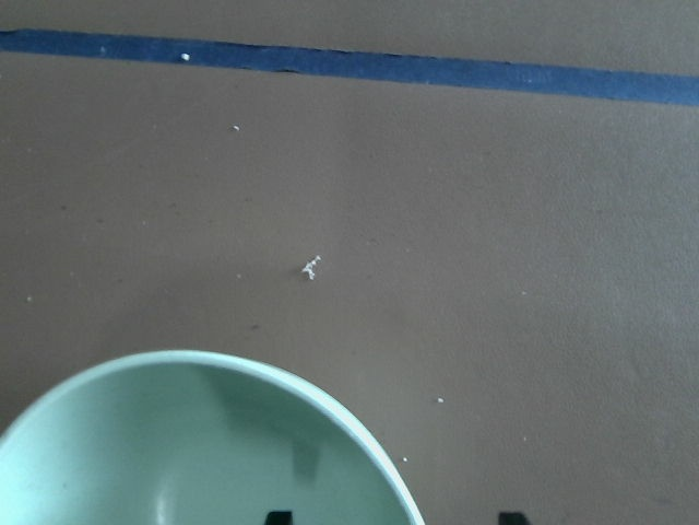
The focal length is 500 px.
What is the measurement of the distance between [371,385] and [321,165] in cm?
8.2

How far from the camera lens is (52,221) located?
200mm

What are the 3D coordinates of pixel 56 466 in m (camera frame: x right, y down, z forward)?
(-0.089, 0.062, 0.151)

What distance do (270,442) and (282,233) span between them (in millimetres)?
74

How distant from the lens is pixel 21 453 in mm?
142

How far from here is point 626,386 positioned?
17.0 centimetres

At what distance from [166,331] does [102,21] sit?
0.412 ft

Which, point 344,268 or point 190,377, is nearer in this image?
point 190,377

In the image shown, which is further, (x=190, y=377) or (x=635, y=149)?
(x=635, y=149)

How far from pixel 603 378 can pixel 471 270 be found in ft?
0.187

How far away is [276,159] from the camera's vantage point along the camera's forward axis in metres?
0.189

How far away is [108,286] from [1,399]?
0.064 metres

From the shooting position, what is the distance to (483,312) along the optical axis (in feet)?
0.580

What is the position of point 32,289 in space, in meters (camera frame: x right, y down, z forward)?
(-0.126, 0.011, 0.200)

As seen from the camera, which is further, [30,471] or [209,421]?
[209,421]

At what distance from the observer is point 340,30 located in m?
0.187

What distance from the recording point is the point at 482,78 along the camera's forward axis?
0.180 m

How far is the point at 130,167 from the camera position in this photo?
196 millimetres

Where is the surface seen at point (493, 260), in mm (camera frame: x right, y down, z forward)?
(50, 0, 177)

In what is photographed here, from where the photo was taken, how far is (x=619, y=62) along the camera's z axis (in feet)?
0.571

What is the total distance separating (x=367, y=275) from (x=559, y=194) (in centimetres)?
7.3
